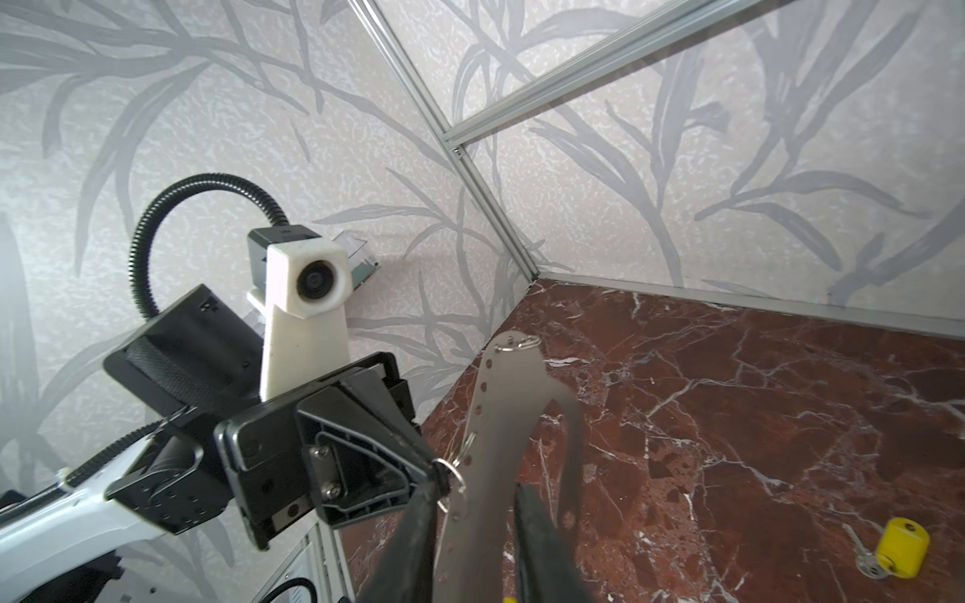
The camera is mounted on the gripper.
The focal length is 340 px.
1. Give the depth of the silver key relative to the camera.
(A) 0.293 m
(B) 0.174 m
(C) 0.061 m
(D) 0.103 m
A
